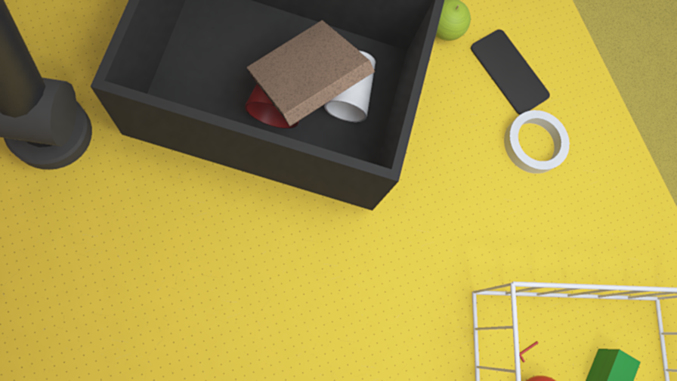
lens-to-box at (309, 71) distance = 76.2 centimeters.
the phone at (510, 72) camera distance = 96.7 centimeters.
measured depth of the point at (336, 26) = 94.5 centimeters.
